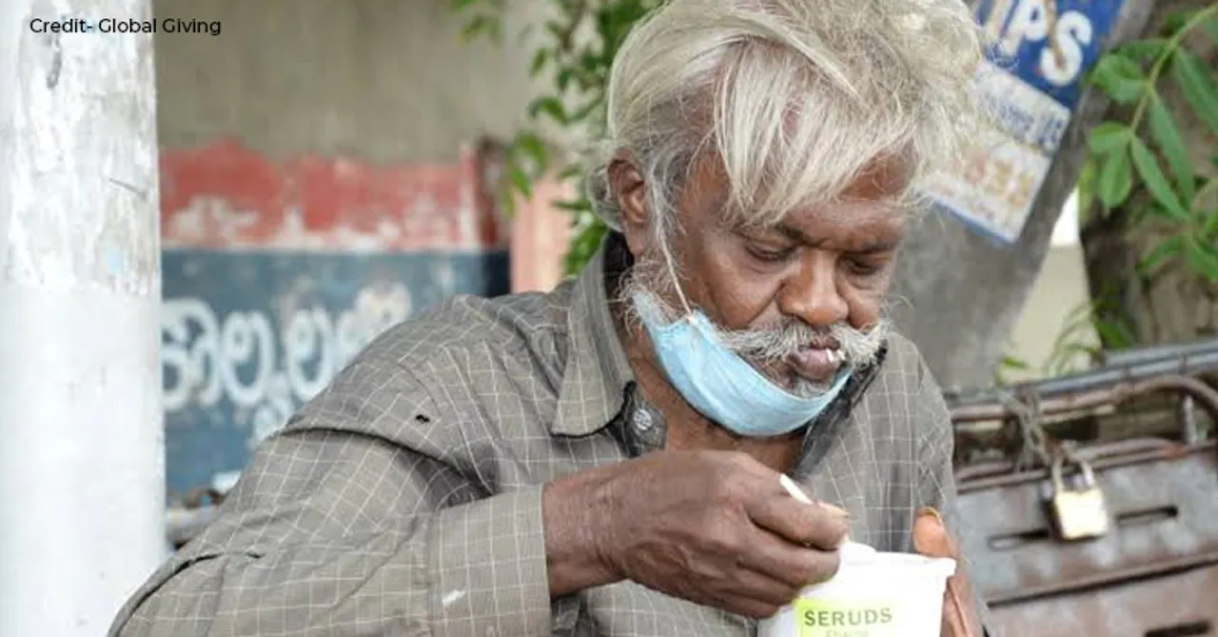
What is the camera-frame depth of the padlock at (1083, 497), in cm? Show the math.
Opposite edges: (1063, 454), (1082, 540)
Real span across the view ≈ 12.2 cm
Span in pixels = √((1082 - 1063)² + (540 - 454)²) = 88 px
Focal length ≈ 2160 px
Distance = focal length · real span / span in pixels = 2160 · 12.2 / 88 = 299.5 cm
